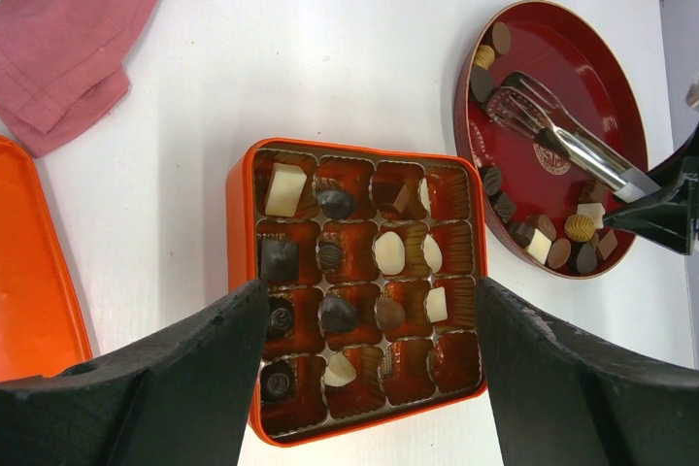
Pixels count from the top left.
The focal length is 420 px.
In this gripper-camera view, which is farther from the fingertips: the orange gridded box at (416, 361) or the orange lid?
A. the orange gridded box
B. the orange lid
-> B
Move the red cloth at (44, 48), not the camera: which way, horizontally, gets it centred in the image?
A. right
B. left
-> A
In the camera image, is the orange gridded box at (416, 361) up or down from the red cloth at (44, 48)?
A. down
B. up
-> A
